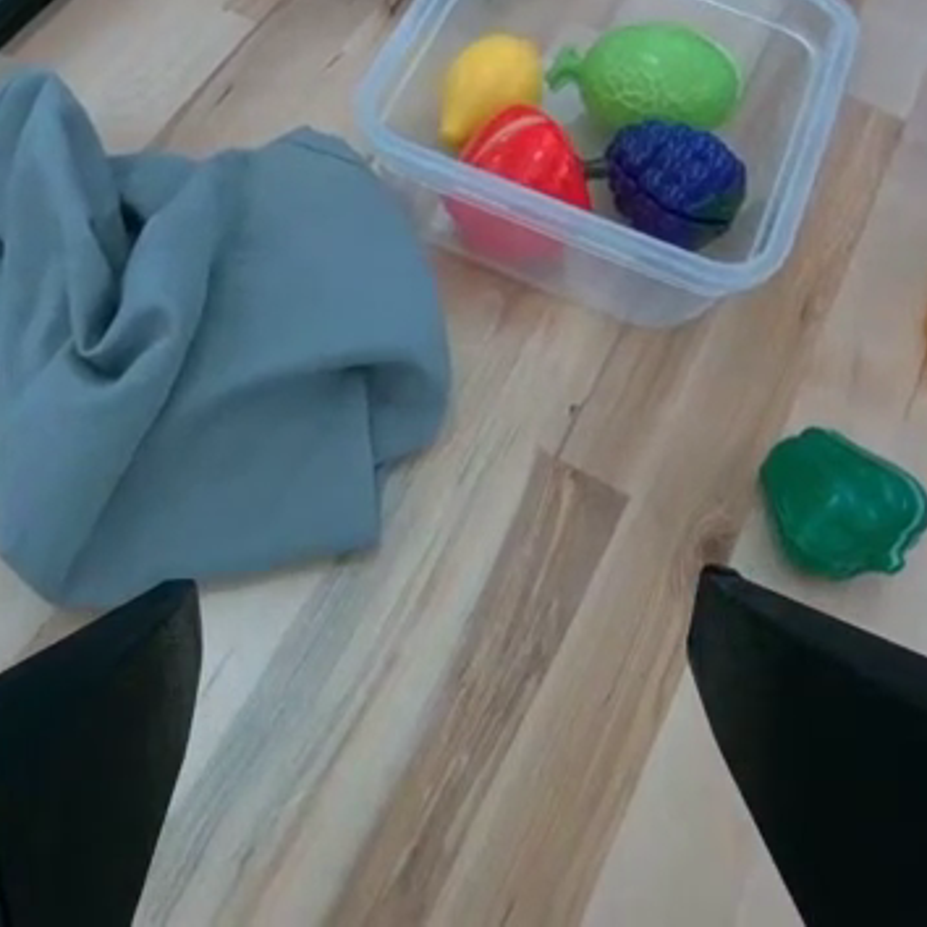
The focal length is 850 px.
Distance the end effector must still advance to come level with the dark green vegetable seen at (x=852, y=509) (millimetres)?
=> 176 millimetres.
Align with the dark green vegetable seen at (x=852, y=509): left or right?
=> Right.
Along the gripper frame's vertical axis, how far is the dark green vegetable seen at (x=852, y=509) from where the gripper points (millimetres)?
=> Down 60 millimetres.
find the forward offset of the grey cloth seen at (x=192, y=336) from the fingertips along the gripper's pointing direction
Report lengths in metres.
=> 0.186 metres.
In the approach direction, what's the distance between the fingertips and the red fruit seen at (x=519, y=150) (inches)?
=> 10.2 inches.
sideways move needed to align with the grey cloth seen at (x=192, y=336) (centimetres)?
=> Left 6.8 centimetres.
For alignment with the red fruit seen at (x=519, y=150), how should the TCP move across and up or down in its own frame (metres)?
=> Right 0.051 metres, up 0.058 metres.
